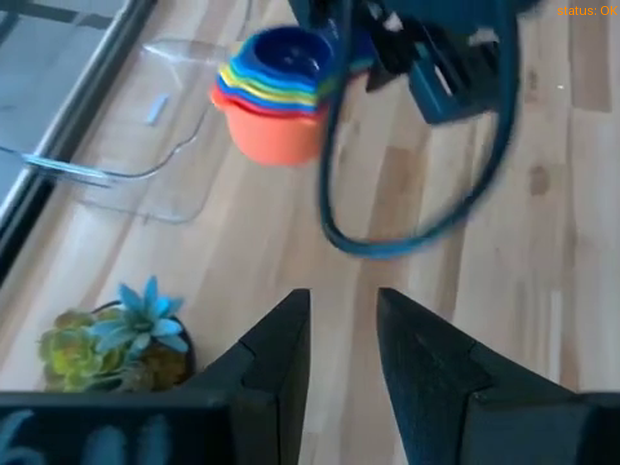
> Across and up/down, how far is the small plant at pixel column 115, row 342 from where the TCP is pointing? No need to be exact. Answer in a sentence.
Adjust 133 mm to the left and 97 mm down.
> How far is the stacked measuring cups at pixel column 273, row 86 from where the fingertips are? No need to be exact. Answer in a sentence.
I estimate 179 mm.
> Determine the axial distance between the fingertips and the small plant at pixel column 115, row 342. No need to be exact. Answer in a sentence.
It's 126 mm.
